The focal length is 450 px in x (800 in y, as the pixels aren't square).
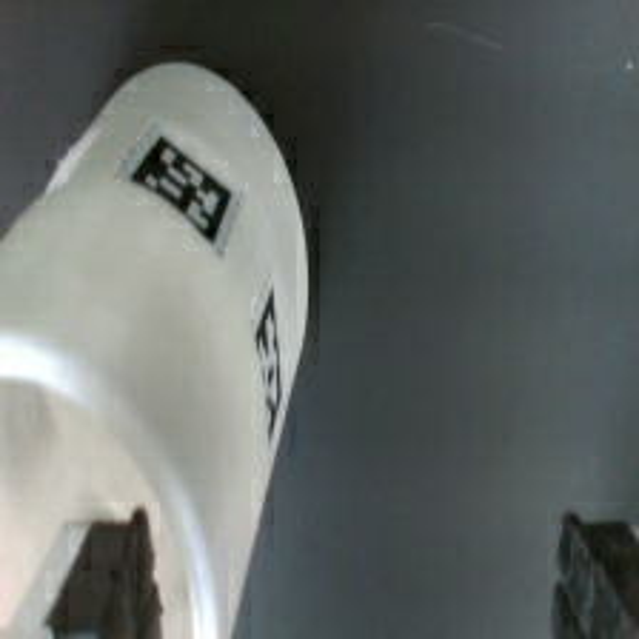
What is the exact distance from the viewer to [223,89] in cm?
15.3

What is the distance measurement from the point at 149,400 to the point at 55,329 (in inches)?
0.67

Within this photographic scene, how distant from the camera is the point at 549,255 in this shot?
0.172 m

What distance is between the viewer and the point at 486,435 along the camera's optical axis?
0.187 metres

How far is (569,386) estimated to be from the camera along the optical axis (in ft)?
0.601

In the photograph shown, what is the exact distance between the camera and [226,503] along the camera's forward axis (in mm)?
93

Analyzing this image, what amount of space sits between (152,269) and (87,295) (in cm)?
1.3

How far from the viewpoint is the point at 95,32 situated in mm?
154

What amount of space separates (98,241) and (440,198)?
4.64 inches

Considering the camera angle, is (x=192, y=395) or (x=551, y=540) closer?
(x=192, y=395)

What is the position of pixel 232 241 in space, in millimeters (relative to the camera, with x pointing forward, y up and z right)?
(116, 11, -24)

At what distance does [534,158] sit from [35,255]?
6.14 inches

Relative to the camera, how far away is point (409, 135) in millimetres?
163

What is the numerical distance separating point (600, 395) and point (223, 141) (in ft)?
0.519

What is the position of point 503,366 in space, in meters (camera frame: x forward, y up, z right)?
(0.181, -0.012, 0.072)

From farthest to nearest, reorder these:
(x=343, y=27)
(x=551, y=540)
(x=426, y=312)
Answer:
(x=551, y=540) → (x=426, y=312) → (x=343, y=27)

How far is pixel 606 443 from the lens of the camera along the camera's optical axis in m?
0.188

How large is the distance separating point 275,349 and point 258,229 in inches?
0.79

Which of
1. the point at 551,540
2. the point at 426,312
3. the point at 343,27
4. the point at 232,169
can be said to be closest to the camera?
the point at 232,169

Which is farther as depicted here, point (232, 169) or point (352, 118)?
point (352, 118)

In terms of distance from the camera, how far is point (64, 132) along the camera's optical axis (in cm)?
16.0

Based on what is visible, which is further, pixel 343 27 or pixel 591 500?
pixel 591 500

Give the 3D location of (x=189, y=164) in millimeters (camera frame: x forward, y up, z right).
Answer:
(118, 22, -35)
